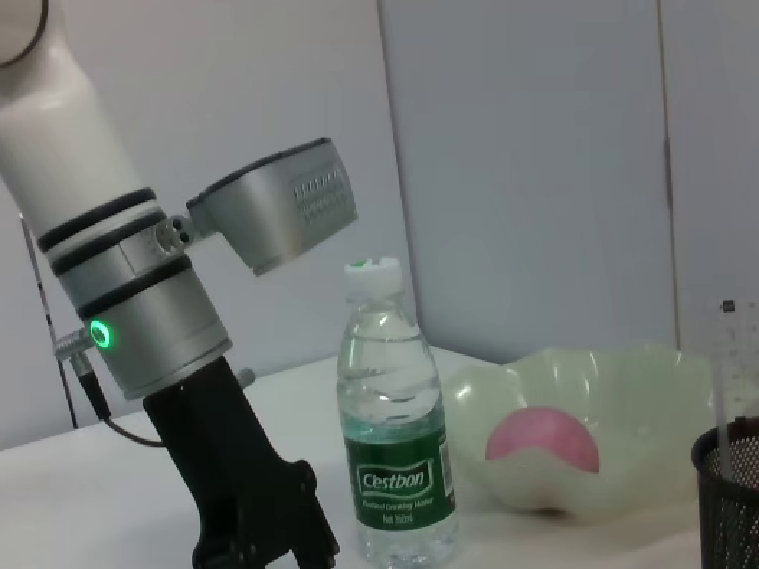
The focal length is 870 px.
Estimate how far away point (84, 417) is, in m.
0.902
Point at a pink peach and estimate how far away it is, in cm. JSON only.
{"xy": [543, 440], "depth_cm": 52.3}
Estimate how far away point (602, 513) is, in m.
0.517
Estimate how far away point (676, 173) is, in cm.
62.1
